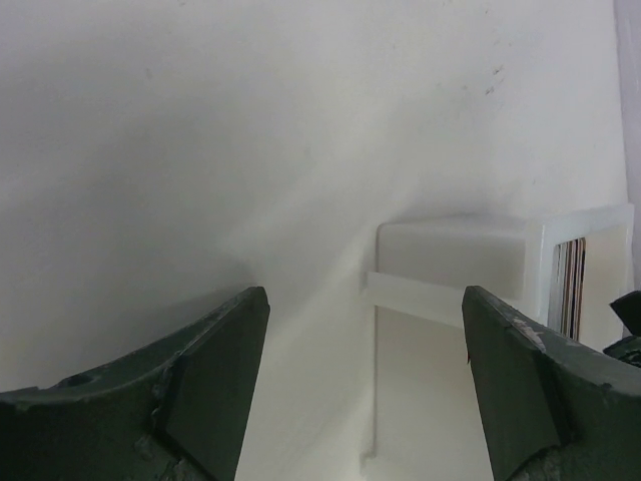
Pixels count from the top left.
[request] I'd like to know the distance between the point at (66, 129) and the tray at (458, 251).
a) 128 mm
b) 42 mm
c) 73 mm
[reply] a) 128 mm
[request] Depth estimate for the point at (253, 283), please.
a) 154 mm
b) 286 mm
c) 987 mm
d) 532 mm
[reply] a) 154 mm
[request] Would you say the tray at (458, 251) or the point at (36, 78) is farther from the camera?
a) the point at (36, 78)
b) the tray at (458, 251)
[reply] b) the tray at (458, 251)
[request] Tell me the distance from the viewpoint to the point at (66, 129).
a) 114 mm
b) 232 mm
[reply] a) 114 mm
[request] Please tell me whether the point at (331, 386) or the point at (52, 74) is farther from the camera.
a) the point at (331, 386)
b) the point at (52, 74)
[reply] a) the point at (331, 386)
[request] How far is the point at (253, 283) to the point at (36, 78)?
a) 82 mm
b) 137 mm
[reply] a) 82 mm
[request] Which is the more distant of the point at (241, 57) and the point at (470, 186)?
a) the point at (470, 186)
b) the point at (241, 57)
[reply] a) the point at (470, 186)
